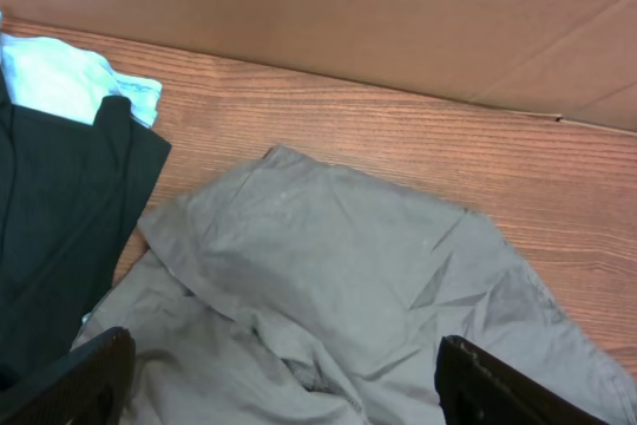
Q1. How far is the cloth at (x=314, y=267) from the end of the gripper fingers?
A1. 27.9 cm

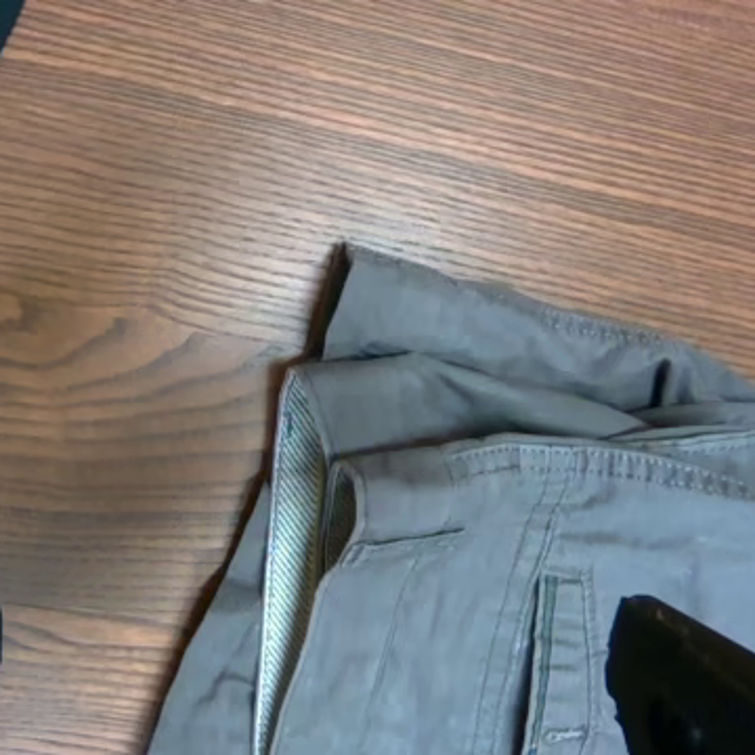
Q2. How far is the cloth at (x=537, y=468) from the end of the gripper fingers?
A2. 19.4 cm

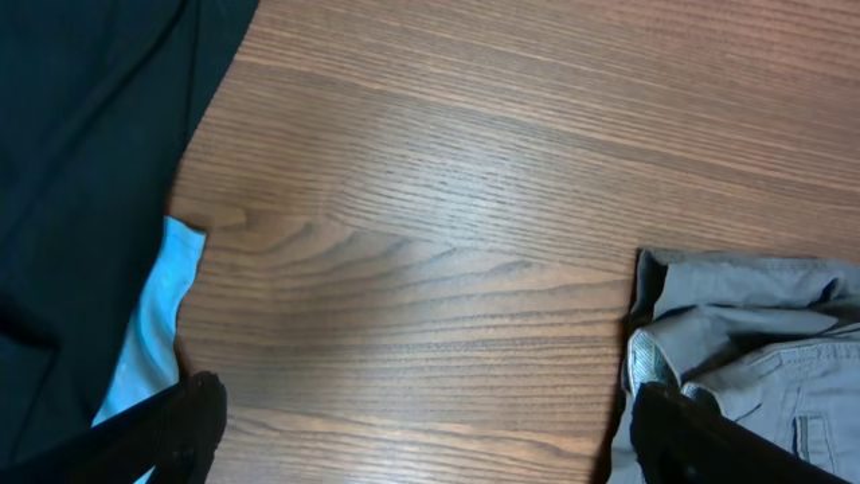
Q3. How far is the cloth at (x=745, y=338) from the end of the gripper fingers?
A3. 30.9 cm

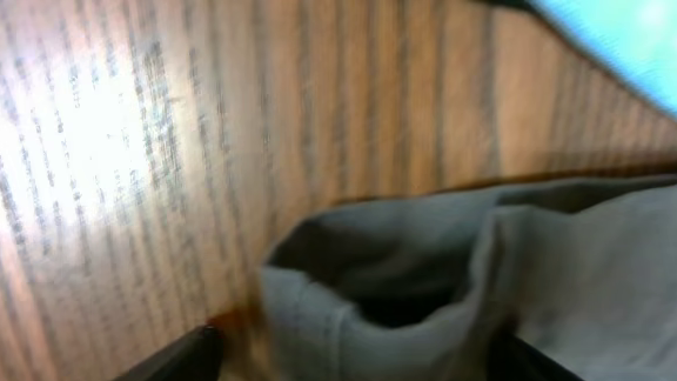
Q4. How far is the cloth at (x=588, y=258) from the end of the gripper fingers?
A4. 5.8 cm

